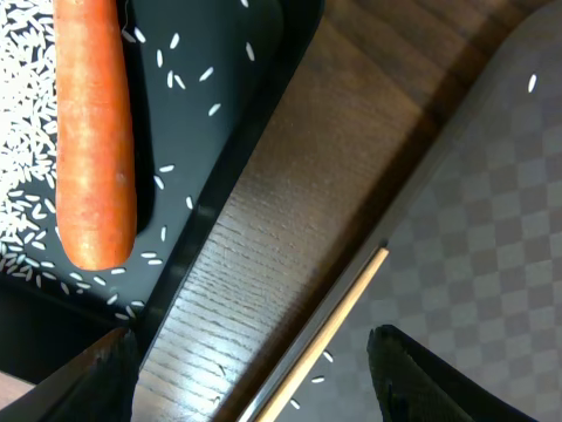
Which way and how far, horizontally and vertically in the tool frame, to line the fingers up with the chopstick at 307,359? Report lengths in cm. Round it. 3 centimeters right and 8 centimeters down
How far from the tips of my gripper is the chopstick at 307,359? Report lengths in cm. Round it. around 11 centimeters
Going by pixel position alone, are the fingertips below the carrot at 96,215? yes
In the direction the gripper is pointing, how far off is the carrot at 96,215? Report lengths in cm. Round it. around 6 centimeters
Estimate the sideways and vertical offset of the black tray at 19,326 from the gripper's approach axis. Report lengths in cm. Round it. 10 centimeters left and 4 centimeters down
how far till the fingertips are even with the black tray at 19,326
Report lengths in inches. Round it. around 2 inches
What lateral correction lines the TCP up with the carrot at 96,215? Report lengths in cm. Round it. 6 centimeters left
